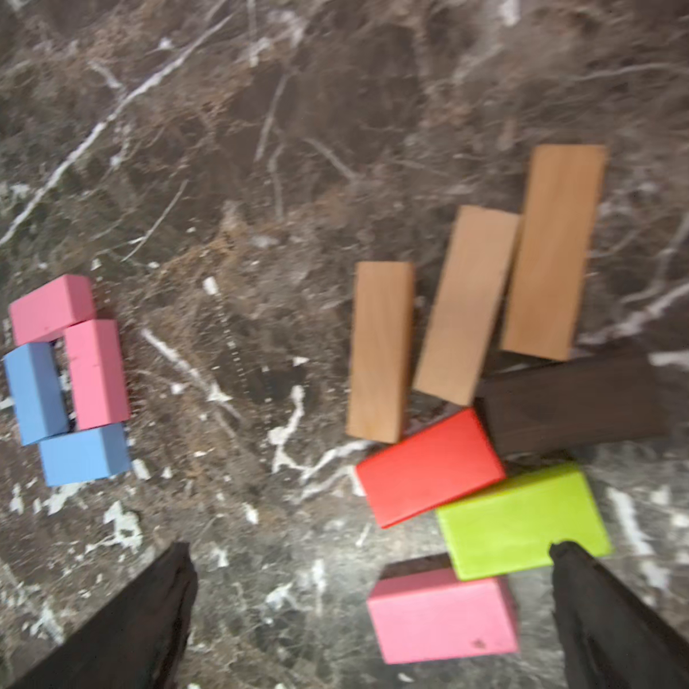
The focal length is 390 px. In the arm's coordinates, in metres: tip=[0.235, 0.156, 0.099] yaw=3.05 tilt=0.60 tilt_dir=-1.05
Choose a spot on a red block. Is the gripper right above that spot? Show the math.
Red block: at (441, 465)
Where the gripper would land: (437, 474)
Gap right in the picture ≈ 0.002 m
Gap up in the picture ≈ 0.004 m
Picture right, in the arm's axes = (cos(yaw), sin(yaw)) = (cos(3.05), sin(3.05)) = (-0.996, 0.091)
Picture up, in the arm's axes = (-sin(yaw), cos(yaw)) = (-0.091, -0.996)
Move = gap right × picture right + gap up × picture up = 0.002 × (-0.996, 0.091) + 0.004 × (-0.091, -0.996) = (-0.002, -0.004) m
New position = tip + move = (0.235, 0.156) + (-0.002, -0.004) = (0.233, 0.152) m
Length of the move = √((-0.002)² + (-0.004)²) = 0.004 m
Lined up (within 0.02 m)? 0.004 < 0.02, so yes
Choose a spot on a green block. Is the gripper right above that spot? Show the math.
Green block: at (503, 527)
Where the gripper would land: (437, 474)
Gap right in the picture ≈ 0.027 m
Gap up in the picture ≈ -0.018 m
Picture right, in the arm's axes = (cos(yaw), sin(yaw)) = (cos(3.05), sin(3.05)) = (-0.996, 0.091)
Picture up, in the arm's axes = (-sin(yaw), cos(yaw)) = (-0.091, -0.996)
Move = gap right × picture right + gap up × picture up = 0.027 × (-0.996, 0.091) + (-0.018) × (-0.091, -0.996) = (-0.025, 0.020) m
New position = tip + move = (0.235, 0.156) + (-0.025, 0.020) = (0.210, 0.176) m
Length of the move = √((-0.025)² + 0.020²) = 0.032 m
Lined up (within 0.02 m)? 0.032 ≥ 0.02, so no
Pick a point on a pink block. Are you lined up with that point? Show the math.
Pink block: at (438, 618)
Where the gripper would land: (437, 474)
Gap right in the picture ≈ 0.000 m
Gap up in the picture ≈ -0.060 m
Picture right, in the arm's axes = (cos(yaw), sin(yaw)) = (cos(3.05), sin(3.05)) = (-0.996, 0.091)
Picture up, in the arm's axes = (-sin(yaw), cos(yaw)) = (-0.091, -0.996)
Move = gap right × picture right + gap up × picture up = 0.000 × (-0.996, 0.091) + (-0.060) × (-0.091, -0.996) = (0.005, 0.060) m
New position = tip + move = (0.235, 0.156) + (0.005, 0.060) = (0.240, 0.216) m
Length of the move = √(0.005² + 0.060²) = 0.060 m
Lined up (within 0.02 m)? 0.060 ≥ 0.02, so no
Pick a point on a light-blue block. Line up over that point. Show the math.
Light-blue block: at (28, 362)
Where the gripper would land: (437, 474)
Gap right in the picture ≈ -0.271 m
Gap up in the picture ≈ 0.040 m
Picture right, in the arm's axes = (cos(yaw), sin(yaw)) = (cos(3.05), sin(3.05)) = (-0.996, 0.091)
Picture up, in the arm's axes = (-sin(yaw), cos(yaw)) = (-0.091, -0.996)
Move = gap right × picture right + gap up × picture up = -0.271 × (-0.996, 0.091) + 0.040 × (-0.091, -0.996) = (0.266, -0.065) m
New position = tip + move = (0.235, 0.156) + (0.266, -0.065) = (0.501, 0.091) m
Length of the move = √(0.266² + (-0.065)²) = 0.274 m
Lined up before moving (within 0.02 m)? 0.274 ≥ 0.02, so no
